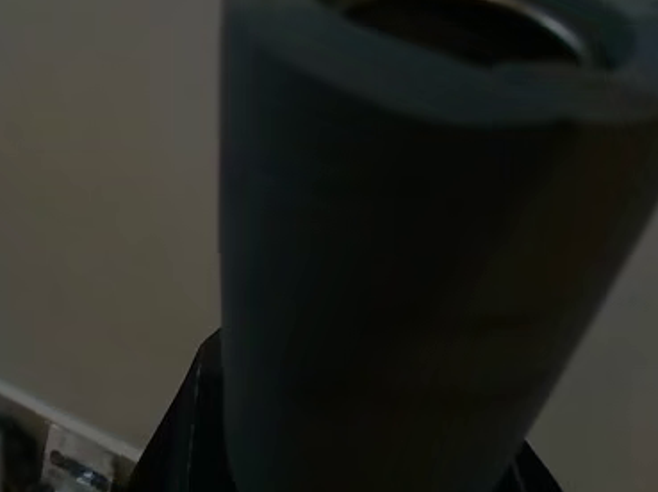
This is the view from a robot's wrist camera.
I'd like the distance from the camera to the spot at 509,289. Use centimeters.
Its depth is about 5.6 cm.
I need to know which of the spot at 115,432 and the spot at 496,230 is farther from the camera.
That's the spot at 115,432.
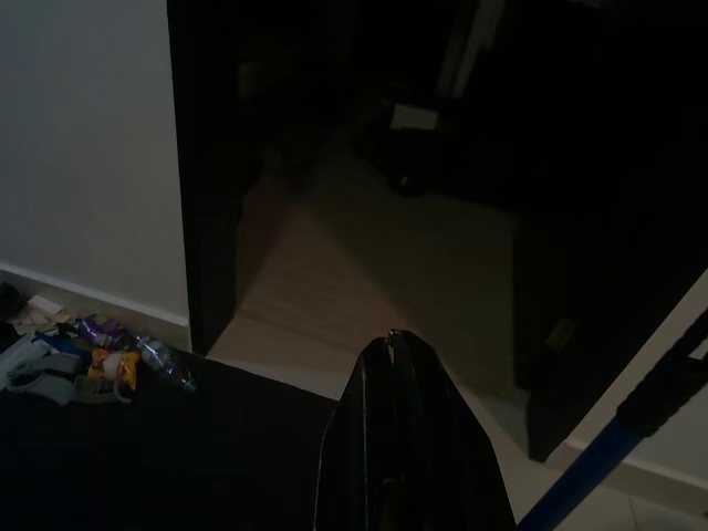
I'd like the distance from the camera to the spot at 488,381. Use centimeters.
Its depth is about 78.7 cm.
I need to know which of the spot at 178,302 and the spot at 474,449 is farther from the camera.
That's the spot at 178,302.
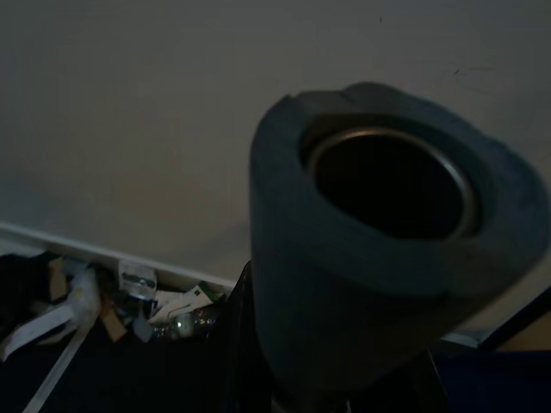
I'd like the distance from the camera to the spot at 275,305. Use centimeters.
Its depth is about 5.9 cm.
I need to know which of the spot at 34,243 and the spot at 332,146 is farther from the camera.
That's the spot at 34,243.
